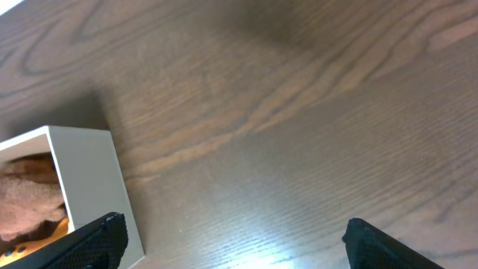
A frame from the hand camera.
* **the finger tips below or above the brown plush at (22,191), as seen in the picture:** below
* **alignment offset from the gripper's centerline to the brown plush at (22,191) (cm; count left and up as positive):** 26.2, -11.6
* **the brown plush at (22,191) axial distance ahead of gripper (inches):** 7.4
